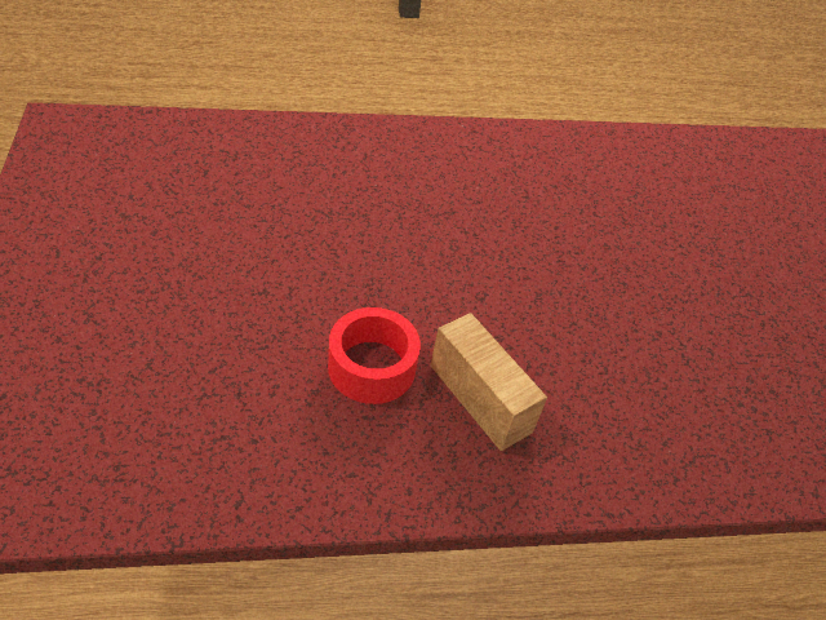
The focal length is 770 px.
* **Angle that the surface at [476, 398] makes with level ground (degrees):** 90
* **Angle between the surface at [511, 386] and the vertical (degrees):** 90
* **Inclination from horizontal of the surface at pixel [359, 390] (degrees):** 90
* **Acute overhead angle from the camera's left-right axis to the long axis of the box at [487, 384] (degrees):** 56
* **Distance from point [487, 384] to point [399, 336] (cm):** 13
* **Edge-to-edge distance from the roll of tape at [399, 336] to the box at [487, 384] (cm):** 2
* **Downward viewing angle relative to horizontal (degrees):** 48
